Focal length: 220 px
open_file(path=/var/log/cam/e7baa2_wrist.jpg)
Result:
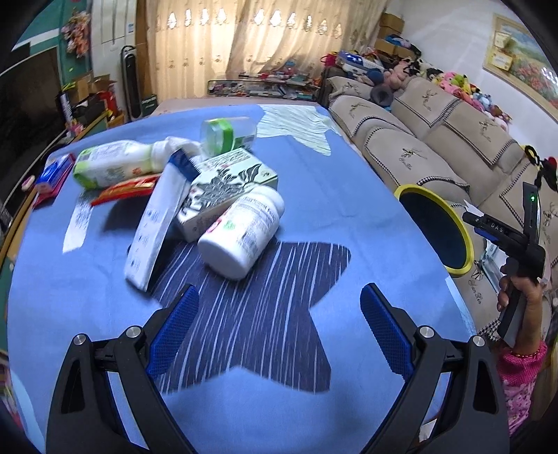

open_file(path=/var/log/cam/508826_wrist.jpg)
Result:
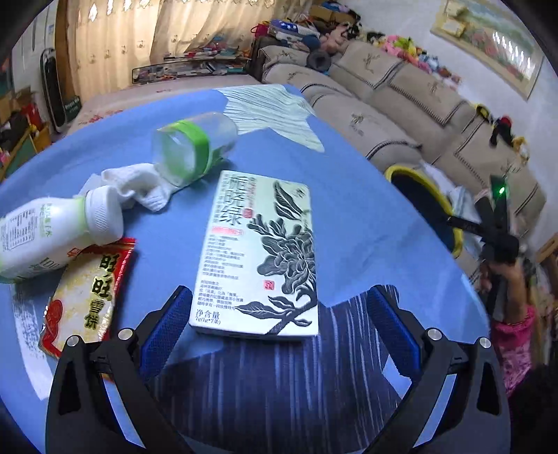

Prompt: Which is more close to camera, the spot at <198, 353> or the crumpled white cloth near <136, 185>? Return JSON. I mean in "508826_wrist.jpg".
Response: {"result": "spot at <198, 353>"}

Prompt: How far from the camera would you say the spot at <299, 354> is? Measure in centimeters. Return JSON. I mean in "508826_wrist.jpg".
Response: {"result_cm": 12.6}

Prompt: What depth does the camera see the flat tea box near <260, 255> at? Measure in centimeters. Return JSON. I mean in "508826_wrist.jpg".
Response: {"result_cm": 12.7}

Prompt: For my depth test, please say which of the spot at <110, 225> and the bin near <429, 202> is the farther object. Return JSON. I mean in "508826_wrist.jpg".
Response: {"result": "bin near <429, 202>"}

